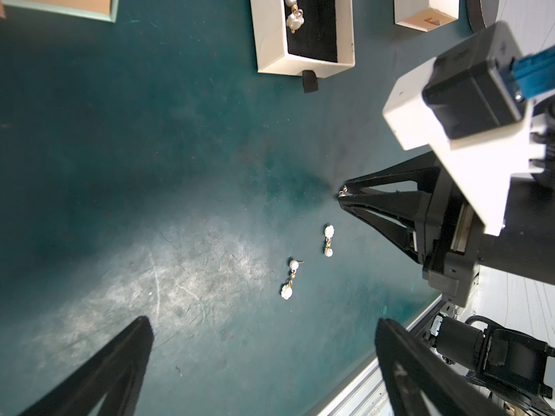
**Question:** Tell me the distance from the camera to point (541, 402). Measure in centimetres. Tell me briefly.
**Answer:** I'd estimate 32.8cm.

**Question:** Tell me the distance from the camera to the pearl earring near (294, 17). Measure in centimetres. Tell me briefly.
**Answer:** I'd estimate 15.2cm.

**Question:** Tell me the distance from the camera to point (13, 262). Measure in centimetres. Tell me briefly.
**Answer:** I'd estimate 10.0cm.

